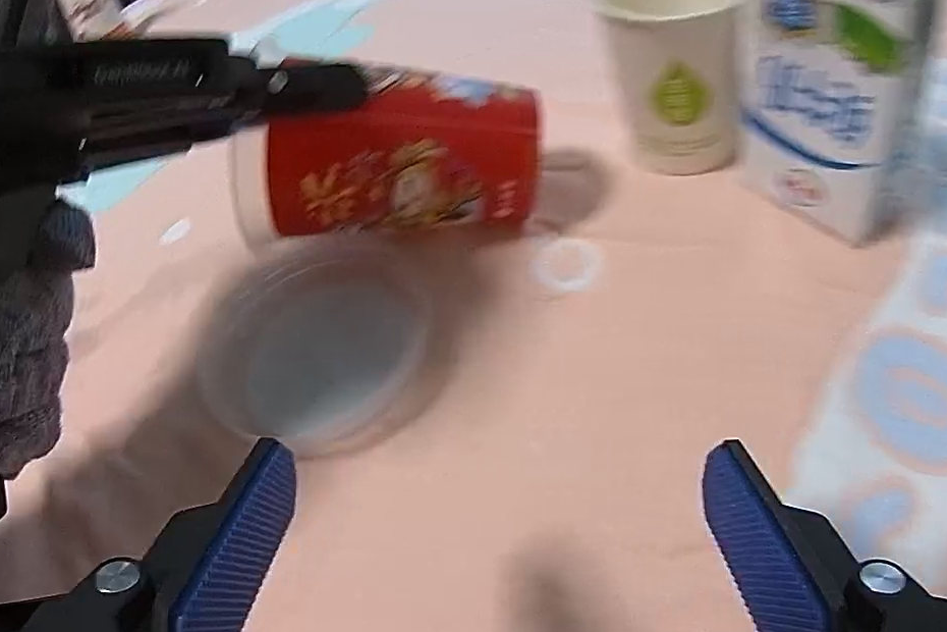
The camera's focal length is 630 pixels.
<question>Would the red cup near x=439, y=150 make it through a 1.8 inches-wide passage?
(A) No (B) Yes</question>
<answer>A</answer>
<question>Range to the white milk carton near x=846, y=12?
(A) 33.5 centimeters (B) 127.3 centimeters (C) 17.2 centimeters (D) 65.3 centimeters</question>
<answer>C</answer>
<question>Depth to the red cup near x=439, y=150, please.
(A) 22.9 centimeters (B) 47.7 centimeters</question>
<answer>A</answer>
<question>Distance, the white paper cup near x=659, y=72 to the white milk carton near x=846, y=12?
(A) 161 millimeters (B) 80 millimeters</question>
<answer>B</answer>
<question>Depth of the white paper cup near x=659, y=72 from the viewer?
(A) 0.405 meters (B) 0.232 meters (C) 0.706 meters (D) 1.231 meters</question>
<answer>B</answer>
